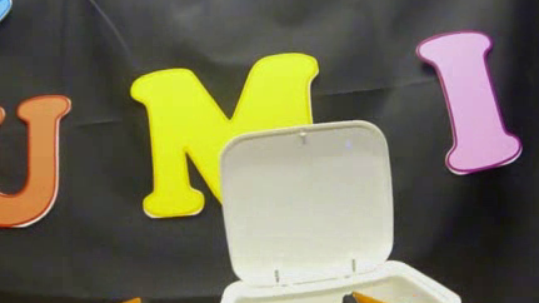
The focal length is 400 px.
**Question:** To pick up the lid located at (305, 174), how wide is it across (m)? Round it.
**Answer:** 0.18

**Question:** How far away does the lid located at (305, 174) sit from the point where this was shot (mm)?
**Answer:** 413

